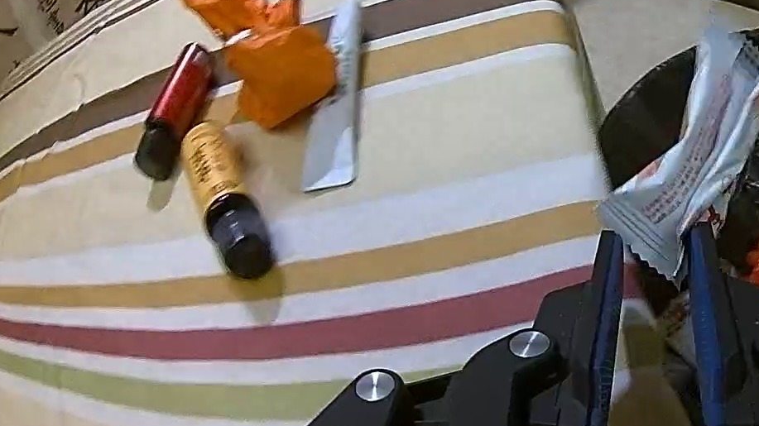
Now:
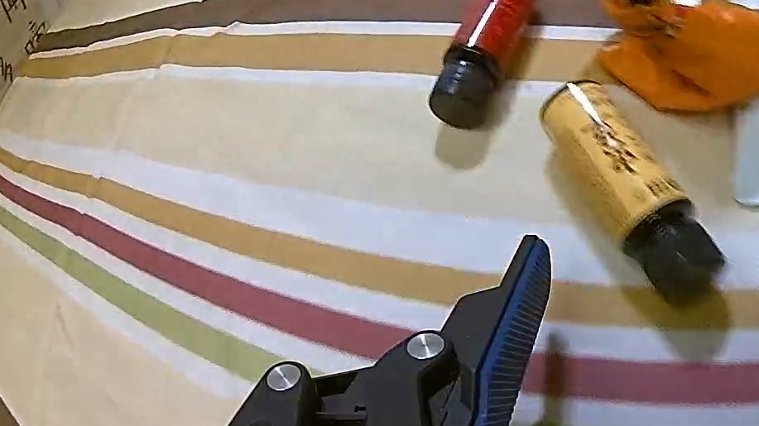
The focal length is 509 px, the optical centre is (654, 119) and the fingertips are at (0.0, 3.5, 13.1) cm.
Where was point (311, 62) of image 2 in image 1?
[94, 159]
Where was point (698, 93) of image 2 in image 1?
[272, 111]
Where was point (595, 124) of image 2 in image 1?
[195, 153]
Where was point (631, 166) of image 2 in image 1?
[206, 178]
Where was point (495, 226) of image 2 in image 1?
[163, 245]
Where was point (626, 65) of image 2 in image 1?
[245, 102]
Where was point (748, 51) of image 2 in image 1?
[287, 65]
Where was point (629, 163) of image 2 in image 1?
[205, 176]
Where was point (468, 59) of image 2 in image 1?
[155, 128]
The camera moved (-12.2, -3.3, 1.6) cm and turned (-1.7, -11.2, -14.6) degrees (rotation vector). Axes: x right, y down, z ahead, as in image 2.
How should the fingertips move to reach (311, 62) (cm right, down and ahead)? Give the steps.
Same point in image 1: (94, 159)
Lens distortion: too large to triangulate
Estimated depth ≈ 18.6 cm
Right of the camera ≈ -15.1 cm
Down from the camera ≈ -2.5 cm
From the fingertips = (right, down, depth) − fingertips = (-15.1, -2.5, 18.6) − (0.0, 3.5, 13.1) = (-15.1, -6.0, 5.5) cm
Between the fingers? no
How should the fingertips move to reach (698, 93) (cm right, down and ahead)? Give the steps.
Same point in image 1: (272, 111)
Lens distortion: too large to triangulate
Estimated depth ≈ 16.5 cm
Right of the camera = (x − centre x) × depth ÷ focal length = (698 − 654) × 16.5 ÷ 509 = 1.4 cm
Down from the camera = (y − centre y) × depth ÷ focal length = (93 − 119) × 16.5 ÷ 509 = -0.8 cm
From the fingertips = (right, down, depth) − fingertips = (1.4, -0.8, 16.5) − (0.0, 3.5, 13.1) = (1.4, -4.3, 3.4) cm
Between the fingers? no
